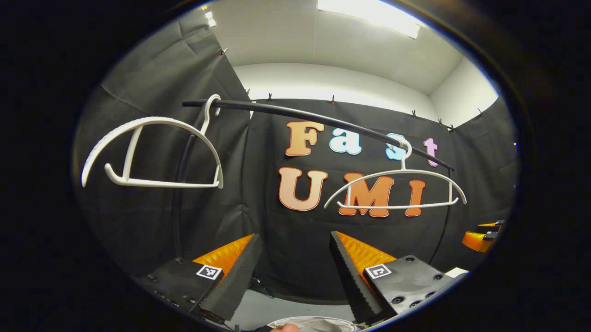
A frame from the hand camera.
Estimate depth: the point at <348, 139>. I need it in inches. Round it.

39 inches

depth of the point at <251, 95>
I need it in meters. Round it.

1.24 meters

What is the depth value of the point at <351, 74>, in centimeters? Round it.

139 centimeters

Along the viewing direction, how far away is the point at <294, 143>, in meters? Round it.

1.08 meters

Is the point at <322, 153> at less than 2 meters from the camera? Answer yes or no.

yes

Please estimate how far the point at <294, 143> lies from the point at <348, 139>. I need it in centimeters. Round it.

40 centimeters

